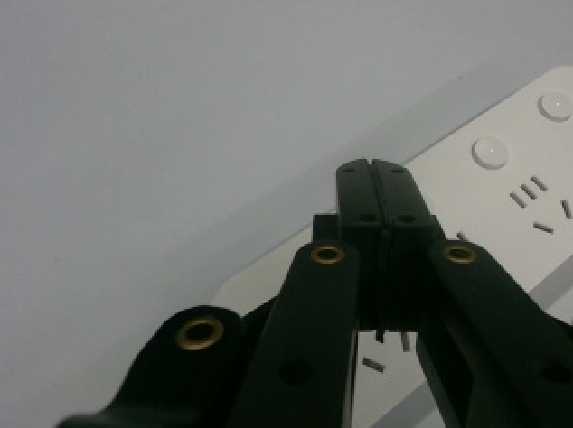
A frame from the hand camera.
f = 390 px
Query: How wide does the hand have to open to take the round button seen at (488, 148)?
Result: Approx. 0.6 in
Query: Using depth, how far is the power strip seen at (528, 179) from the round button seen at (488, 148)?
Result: Approx. 0.8 in
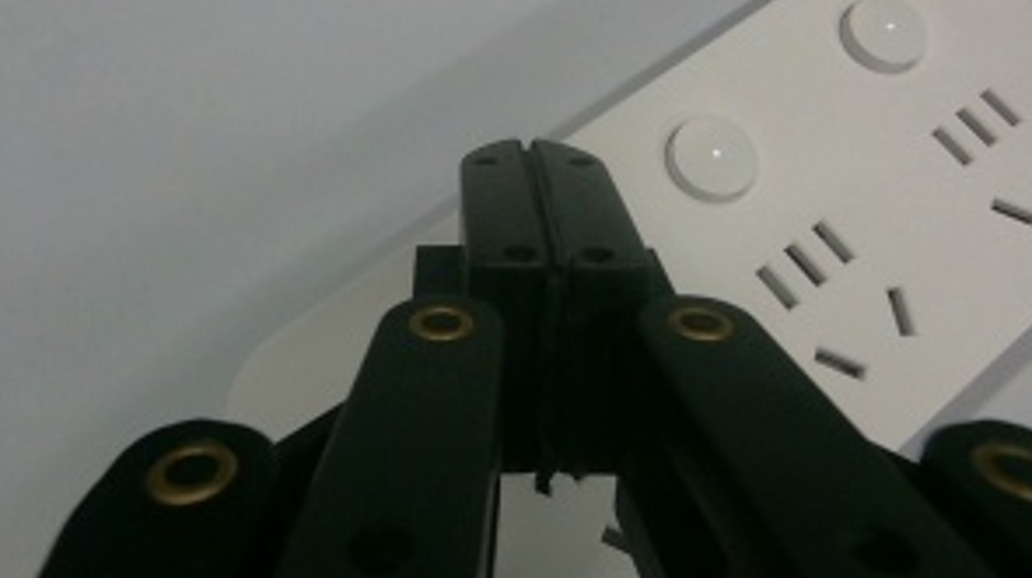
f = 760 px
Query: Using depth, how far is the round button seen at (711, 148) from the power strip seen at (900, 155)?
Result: Approx. 1.3 in
